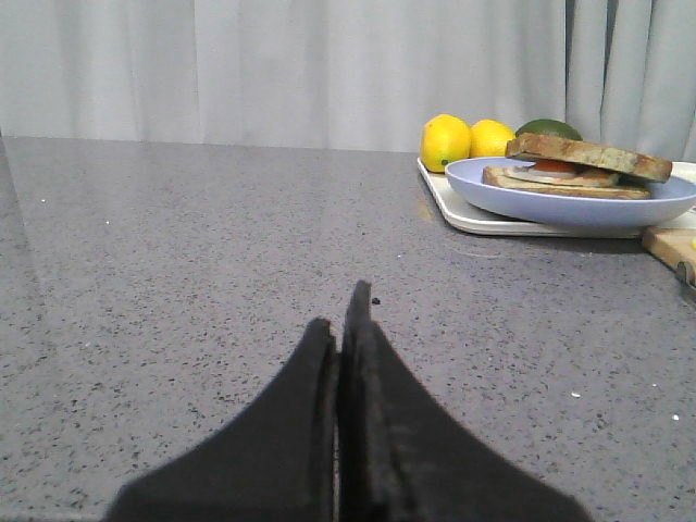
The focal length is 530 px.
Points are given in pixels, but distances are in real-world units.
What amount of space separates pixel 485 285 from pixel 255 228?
203 millimetres

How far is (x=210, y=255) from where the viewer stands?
407 mm

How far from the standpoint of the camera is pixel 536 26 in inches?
28.05

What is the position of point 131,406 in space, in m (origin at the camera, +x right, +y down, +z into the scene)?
(-0.099, 0.077, 0.243)

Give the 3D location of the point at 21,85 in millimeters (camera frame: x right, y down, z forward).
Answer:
(-456, -211, 747)

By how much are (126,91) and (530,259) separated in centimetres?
60.1

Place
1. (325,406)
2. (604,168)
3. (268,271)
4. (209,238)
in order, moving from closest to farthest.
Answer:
(325,406) → (268,271) → (209,238) → (604,168)

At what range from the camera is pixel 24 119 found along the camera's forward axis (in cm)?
76.8

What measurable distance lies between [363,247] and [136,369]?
208 millimetres

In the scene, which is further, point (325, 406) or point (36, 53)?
point (36, 53)

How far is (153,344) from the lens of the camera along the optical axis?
29.1cm

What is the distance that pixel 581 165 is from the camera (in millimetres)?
491

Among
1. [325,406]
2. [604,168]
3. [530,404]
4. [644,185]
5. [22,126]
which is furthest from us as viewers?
[22,126]

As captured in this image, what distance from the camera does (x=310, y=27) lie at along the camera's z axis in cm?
71.7

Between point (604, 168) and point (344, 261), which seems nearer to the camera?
point (344, 261)

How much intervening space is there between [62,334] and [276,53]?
53.1cm

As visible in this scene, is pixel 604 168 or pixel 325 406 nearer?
pixel 325 406

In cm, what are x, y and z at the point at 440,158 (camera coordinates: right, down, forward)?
(10.9, -9.3, 62.9)

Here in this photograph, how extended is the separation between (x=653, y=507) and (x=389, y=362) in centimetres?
16.8

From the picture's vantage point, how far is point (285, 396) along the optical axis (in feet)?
0.279

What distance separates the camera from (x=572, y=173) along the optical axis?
0.490m

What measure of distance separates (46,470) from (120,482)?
0.102 ft

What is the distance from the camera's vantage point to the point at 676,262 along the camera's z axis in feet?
1.306
